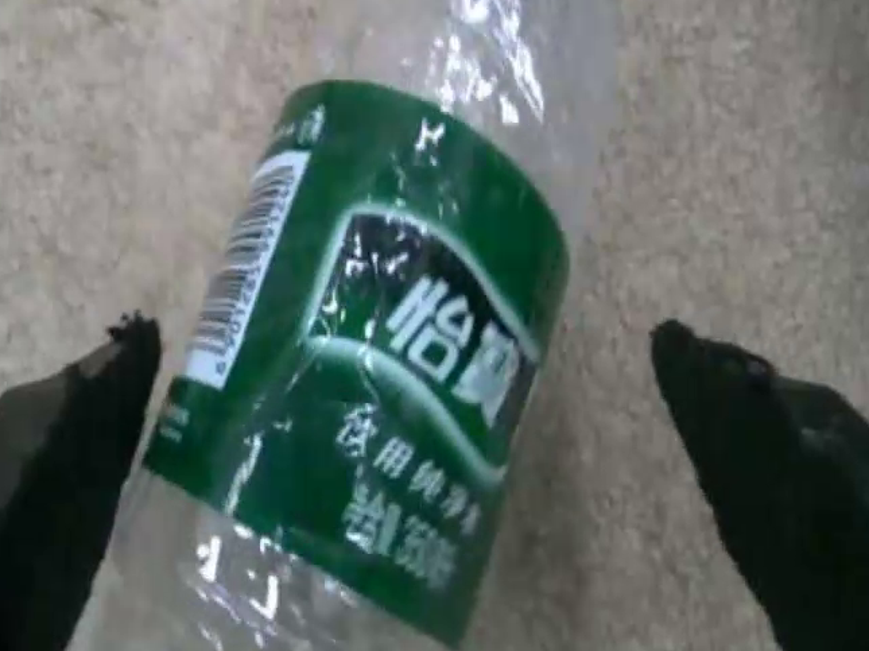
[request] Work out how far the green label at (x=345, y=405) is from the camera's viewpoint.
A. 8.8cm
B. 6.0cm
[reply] A. 8.8cm
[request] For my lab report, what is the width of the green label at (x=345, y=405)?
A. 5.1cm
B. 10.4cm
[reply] A. 5.1cm
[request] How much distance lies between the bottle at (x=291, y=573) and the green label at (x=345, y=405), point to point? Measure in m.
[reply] 0.018m
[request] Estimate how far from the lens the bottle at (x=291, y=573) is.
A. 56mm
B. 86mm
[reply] B. 86mm
